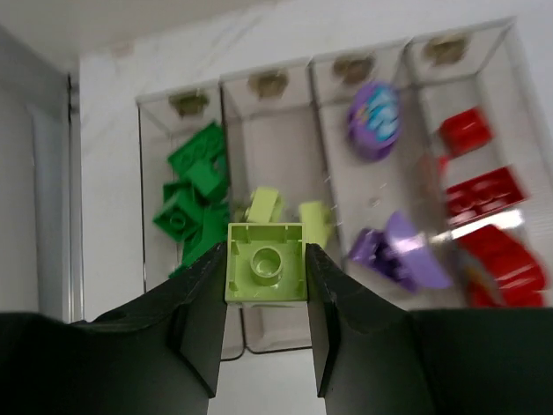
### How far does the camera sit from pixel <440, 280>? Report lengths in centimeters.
23.6 centimeters

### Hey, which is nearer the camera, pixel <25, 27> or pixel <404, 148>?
pixel <404, 148>

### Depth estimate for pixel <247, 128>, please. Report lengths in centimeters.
35.5 centimeters

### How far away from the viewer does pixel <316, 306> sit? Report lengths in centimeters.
9.5 centimeters

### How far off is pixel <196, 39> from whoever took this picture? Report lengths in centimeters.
39.5 centimeters

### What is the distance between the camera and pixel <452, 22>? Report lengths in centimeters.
34.4 centimeters

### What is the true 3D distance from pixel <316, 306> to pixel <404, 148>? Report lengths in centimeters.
26.4 centimeters

